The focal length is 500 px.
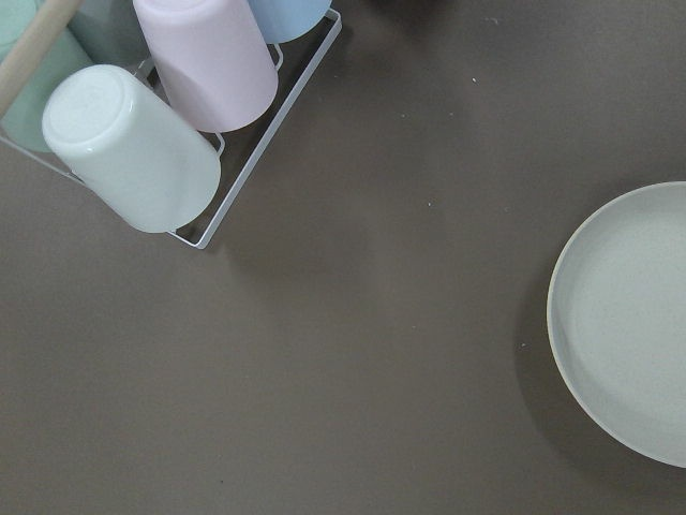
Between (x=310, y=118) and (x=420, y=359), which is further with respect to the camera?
(x=310, y=118)

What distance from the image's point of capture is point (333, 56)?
427 mm

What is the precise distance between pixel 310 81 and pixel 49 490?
0.394m

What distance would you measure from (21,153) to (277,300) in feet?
0.881

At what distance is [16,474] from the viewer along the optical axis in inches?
15.61

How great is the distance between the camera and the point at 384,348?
38.5 cm

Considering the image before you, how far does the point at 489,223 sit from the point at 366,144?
0.119 m

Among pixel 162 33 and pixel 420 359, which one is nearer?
pixel 162 33

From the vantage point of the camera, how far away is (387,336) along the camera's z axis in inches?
15.22

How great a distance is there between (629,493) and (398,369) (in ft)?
0.605

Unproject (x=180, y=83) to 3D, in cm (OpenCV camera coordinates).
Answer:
(-9.8, -10.6, 29.8)

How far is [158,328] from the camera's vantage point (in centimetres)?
40.4

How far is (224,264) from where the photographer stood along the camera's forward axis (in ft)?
1.338

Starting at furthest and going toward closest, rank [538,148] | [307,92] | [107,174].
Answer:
[307,92], [538,148], [107,174]

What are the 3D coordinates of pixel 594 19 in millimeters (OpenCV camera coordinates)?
(207, -199, 411)

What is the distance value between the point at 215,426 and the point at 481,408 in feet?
0.669

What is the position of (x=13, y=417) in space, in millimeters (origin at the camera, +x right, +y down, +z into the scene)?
(-269, 128, 404)

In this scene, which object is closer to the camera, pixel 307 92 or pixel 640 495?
pixel 640 495

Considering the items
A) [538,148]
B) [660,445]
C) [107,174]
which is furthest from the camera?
[538,148]

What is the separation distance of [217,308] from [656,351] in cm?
33.5

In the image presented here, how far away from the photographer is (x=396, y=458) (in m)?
0.372

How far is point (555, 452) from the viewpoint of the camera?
363mm

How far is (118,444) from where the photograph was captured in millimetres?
393
